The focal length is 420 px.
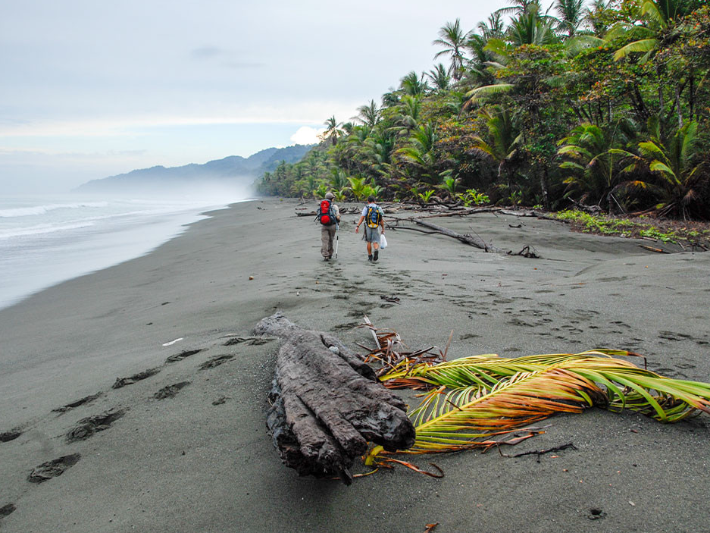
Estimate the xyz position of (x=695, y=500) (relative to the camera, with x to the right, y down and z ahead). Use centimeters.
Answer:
(128, 88, 158)

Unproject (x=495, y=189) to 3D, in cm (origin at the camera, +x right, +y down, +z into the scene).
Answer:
(738, -408, 2206)

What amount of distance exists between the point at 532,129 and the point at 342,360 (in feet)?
65.7

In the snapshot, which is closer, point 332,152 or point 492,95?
point 492,95

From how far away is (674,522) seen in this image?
4.91ft

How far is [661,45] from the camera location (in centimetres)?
1434

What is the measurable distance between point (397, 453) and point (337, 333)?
73.7 inches

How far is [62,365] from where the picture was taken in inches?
164

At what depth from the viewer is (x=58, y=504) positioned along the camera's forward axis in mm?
1979

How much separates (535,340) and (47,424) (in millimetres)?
3699

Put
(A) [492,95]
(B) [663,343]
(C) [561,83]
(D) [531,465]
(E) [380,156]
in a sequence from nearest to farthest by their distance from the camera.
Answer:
(D) [531,465] < (B) [663,343] < (C) [561,83] < (A) [492,95] < (E) [380,156]

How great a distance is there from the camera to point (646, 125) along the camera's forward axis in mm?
15717

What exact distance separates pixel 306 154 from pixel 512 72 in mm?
64946

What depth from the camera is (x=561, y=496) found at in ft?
5.50

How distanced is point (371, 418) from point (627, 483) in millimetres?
1066

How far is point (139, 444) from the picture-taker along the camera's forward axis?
7.80 ft

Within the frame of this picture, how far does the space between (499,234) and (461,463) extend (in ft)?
35.7

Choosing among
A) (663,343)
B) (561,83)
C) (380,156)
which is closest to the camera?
(663,343)

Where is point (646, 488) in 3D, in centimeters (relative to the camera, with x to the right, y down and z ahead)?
(116, 88, 166)

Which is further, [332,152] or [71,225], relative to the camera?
[332,152]

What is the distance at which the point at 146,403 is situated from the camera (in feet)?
9.26

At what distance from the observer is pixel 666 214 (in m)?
13.8

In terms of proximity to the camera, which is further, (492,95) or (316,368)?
(492,95)
